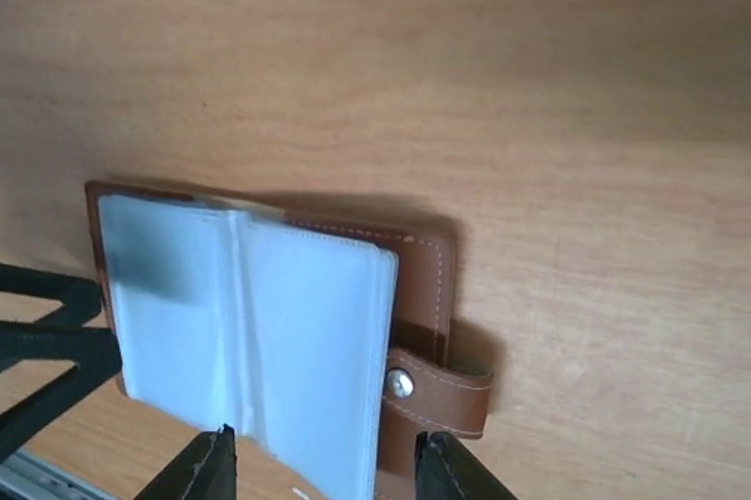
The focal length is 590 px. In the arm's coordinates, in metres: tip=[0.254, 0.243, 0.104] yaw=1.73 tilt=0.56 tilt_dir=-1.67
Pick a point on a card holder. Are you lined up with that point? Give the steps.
Card holder: pixel (426, 396)
Going straight down, the gripper lands at: (493, 283)
Gap right in the picture ~ -0.012 m
Gap up in the picture ~ -0.032 m
Picture right, in the arm's axes = (cos(yaw), sin(yaw)) = (cos(1.73), sin(1.73)) = (-0.159, 0.987)
Picture up, in the arm's axes = (-sin(yaw), cos(yaw)) = (-0.987, -0.159)
Move = gap right * picture right + gap up * picture up = -0.012 * (-0.159, 0.987) + (-0.032) * (-0.987, -0.159) = (0.033, -0.007) m
Goal = tip + move = (0.254, 0.243) + (0.033, -0.007) = (0.287, 0.236) m
Distance to move = sqrt(0.033**2 + (-0.007)**2) = 0.034 m
Lined up (within 0.02 m)? 0.034 >= 0.02, so no
